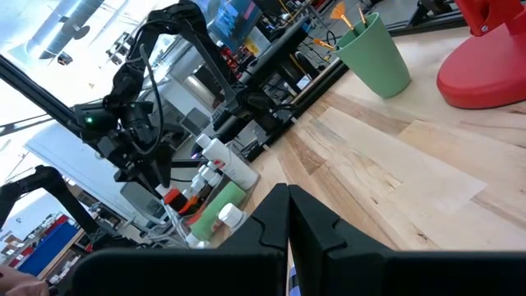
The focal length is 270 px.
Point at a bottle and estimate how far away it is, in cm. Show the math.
Location: (216, 152)
Opposite edges: (199, 136), (253, 184)
Span in pixels = √((253 − 199)² + (184 − 136)²) = 72 px
Real span ≈ 16.6 cm
Distance from the camera = focal length × real span ÷ span in pixels = 270 × 16.6 ÷ 72 = 62.2 cm
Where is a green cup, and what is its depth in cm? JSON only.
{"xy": [367, 53], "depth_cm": 41.0}
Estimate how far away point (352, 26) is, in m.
0.465
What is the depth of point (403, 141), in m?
0.360
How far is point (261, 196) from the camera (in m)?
0.559
